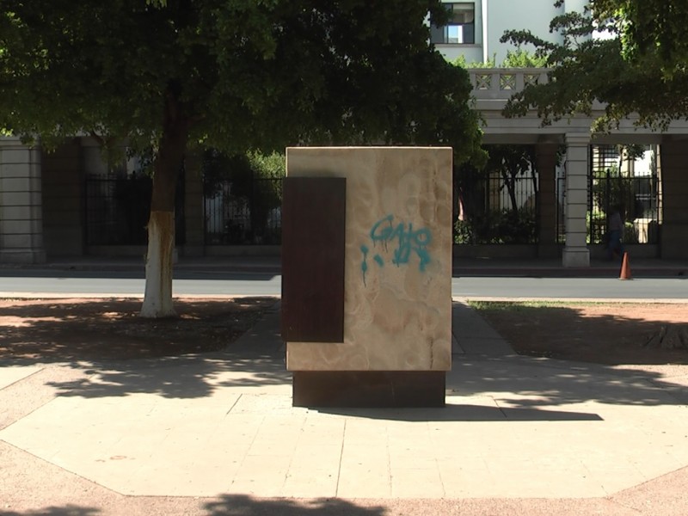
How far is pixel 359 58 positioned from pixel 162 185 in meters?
3.73

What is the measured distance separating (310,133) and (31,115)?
13.5 ft

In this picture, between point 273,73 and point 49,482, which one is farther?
point 273,73

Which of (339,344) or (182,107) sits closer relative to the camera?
(339,344)

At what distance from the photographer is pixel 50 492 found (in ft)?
17.7

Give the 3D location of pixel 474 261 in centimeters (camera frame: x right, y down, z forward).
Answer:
(444, 13, 2875)

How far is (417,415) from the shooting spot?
739 cm

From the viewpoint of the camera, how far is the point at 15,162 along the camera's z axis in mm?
27094

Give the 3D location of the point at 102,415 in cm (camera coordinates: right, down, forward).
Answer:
(-210, 137, 733)

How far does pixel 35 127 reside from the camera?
43.0 feet

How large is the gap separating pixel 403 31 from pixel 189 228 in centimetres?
1975

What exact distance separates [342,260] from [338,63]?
6151 millimetres

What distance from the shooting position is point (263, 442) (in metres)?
6.52

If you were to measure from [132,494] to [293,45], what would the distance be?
7.28 metres

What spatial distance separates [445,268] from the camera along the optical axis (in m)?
7.48

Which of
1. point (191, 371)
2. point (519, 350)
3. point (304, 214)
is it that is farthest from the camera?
point (519, 350)

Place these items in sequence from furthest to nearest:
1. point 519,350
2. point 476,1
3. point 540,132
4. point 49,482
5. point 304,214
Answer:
point 476,1
point 540,132
point 519,350
point 304,214
point 49,482

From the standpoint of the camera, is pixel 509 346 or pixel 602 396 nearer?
pixel 602 396

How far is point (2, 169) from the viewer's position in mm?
27234

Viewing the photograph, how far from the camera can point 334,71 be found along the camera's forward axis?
12.8m

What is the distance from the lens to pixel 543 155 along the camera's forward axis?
2973cm

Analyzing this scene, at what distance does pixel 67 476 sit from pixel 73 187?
26.1 metres

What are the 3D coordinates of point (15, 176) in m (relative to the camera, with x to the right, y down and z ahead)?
(-10.54, -2.61, 27.12)
